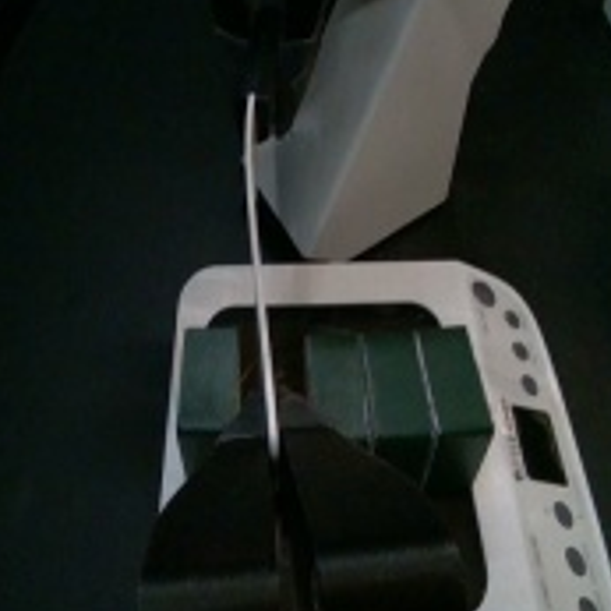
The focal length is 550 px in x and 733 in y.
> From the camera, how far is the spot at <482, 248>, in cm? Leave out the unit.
35.4
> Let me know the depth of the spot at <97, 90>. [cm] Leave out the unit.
44.0
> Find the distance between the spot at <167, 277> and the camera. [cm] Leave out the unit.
33.1
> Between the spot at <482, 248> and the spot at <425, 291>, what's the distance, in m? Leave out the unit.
0.080
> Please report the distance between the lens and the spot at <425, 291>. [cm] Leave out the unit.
29.3
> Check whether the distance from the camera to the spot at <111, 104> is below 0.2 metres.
no
